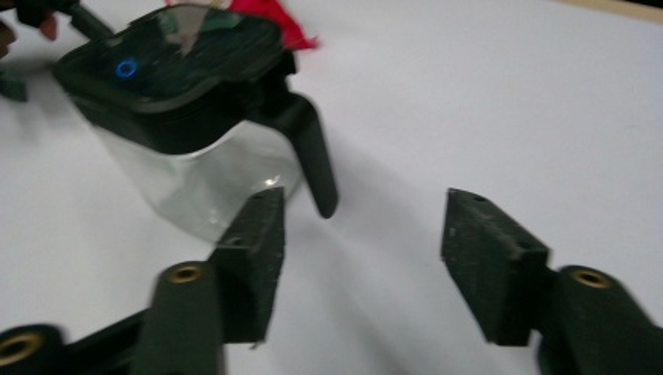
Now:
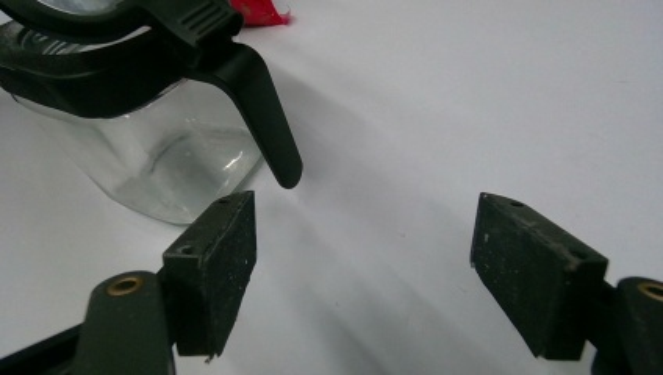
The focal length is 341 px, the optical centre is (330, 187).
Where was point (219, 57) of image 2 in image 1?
[278, 105]
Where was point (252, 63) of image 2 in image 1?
[305, 112]
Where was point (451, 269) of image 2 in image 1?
hidden
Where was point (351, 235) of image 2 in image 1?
[381, 261]
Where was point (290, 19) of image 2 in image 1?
[317, 44]
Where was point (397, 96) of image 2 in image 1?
[424, 127]
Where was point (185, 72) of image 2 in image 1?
[248, 117]
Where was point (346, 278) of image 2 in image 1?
[377, 303]
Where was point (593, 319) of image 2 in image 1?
on the gripper
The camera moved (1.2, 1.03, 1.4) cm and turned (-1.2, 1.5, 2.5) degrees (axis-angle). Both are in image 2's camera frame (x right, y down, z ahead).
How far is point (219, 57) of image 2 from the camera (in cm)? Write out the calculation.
Match in image 1: (278, 105)
Lens distortion: small
With the camera's turn undone = (278, 105) rotated by (1.2, -1.5, -2.5) degrees = (265, 100)
Parallax in x = 265 - 219 = 46 px
Pixels from centre = 265 - 330 = -65 px
Depth = (focal length · move right - pixels from centre · move ahead) / parallax = (341 · 1.2 - (-65) · 1.4) / 46 = (409.2 - (-91)) / 46 = 500.2 / 46 = 10.9 cm
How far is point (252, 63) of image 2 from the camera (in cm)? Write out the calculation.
Match in image 1: (305, 112)
Lens distortion: small
With the camera's turn undone = (305, 112) rotated by (1.2, -1.5, -2.5) degrees = (292, 106)
Parallax in y = 106 - 63 = 43 px
Pixels from centre = 106 - 187 = -81 px
Depth = (focal length · move down - pixels from centre · move ahead) / parallax = (341 · 1.03 - (-81) · 1.4) / 43 = (351.23 - (-113.4)) / 43 = 464.63 / 43 = 10.8 cm
